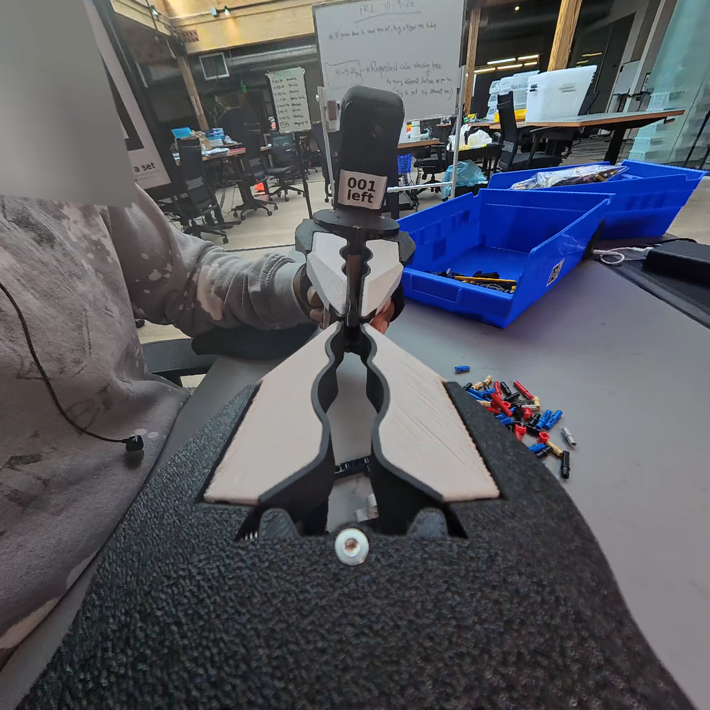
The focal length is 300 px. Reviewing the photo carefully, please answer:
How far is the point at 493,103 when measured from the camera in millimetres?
4490

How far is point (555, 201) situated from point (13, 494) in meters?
0.70

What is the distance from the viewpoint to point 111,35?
19.91 inches

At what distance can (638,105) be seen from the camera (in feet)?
16.04

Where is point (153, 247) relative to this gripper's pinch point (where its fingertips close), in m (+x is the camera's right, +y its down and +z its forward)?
(-0.230, -0.108, 0.188)

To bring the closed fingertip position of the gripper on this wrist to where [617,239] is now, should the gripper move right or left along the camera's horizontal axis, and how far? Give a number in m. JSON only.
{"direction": "right", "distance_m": 0.495}

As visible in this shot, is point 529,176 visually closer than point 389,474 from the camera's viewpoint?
No

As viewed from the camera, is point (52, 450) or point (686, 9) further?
point (686, 9)

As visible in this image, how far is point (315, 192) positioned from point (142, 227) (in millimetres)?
5342

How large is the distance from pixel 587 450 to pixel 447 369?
0.444ft

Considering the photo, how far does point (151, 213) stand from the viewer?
0.34m

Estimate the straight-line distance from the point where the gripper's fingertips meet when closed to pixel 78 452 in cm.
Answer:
23.0

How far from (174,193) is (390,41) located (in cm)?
206.3

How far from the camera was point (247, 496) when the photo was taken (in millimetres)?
64

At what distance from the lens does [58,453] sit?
206mm

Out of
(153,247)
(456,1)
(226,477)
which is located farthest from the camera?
(456,1)

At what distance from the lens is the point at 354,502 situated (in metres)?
0.22

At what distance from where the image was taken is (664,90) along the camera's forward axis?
404.1 centimetres

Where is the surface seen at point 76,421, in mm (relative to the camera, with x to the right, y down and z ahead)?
(-207, 49, 221)

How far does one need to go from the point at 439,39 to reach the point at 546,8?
5633 millimetres

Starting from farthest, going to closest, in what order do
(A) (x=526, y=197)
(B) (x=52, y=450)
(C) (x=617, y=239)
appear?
1. (C) (x=617, y=239)
2. (A) (x=526, y=197)
3. (B) (x=52, y=450)

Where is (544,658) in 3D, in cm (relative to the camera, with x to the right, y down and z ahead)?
(2.6, 4.1, 4.0)

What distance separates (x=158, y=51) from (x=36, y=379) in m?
7.43

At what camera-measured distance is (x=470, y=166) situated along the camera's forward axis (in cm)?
238.6

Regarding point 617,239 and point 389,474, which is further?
point 617,239

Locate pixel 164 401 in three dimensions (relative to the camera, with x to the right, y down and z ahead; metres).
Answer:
(-0.198, 0.048, 0.310)

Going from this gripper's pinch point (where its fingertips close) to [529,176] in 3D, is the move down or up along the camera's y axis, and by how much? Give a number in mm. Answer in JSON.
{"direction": "up", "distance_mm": 390}
